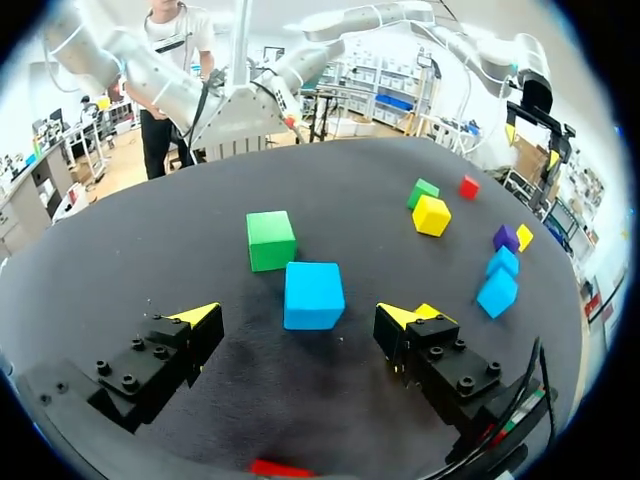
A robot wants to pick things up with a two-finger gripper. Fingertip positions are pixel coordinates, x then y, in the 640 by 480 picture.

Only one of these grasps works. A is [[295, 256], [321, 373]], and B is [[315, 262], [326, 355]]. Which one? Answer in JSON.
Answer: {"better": "B", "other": "blocked"}

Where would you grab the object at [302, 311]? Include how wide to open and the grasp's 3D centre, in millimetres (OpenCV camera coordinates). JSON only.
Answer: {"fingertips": [[265, 302], [350, 305]], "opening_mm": 53, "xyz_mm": [2, 44, 125]}

